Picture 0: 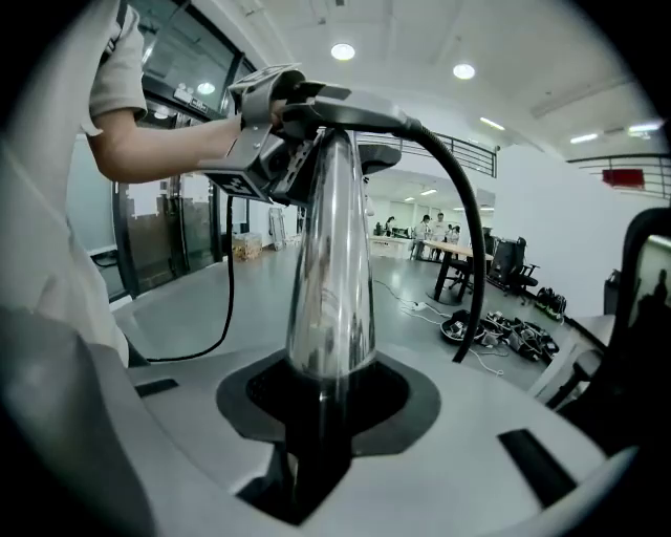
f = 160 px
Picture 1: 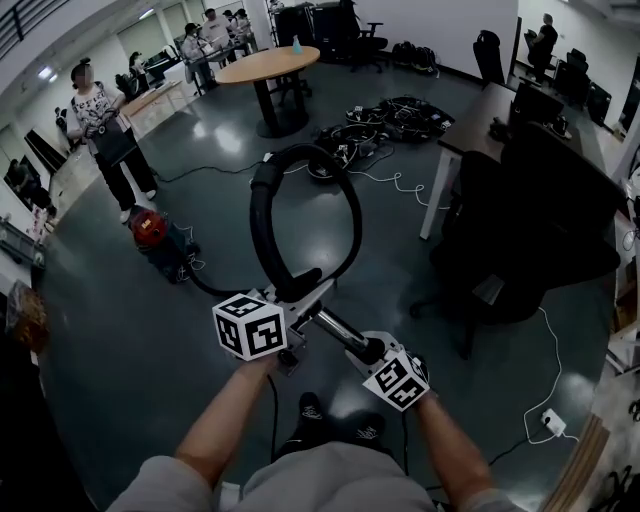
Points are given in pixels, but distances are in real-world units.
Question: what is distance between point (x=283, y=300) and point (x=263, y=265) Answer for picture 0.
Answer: 133 cm

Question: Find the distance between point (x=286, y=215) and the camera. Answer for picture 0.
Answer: 476 cm

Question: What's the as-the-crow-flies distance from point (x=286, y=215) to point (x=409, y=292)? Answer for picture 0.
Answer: 411 cm

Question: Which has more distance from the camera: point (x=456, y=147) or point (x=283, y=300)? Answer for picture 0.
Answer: Point (x=456, y=147)

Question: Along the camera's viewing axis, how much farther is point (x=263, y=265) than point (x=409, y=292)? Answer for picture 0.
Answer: 65 cm

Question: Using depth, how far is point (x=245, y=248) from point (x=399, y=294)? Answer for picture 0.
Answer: 282 cm

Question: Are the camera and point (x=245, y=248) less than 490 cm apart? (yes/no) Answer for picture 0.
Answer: Yes

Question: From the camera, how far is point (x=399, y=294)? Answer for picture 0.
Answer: 212 cm

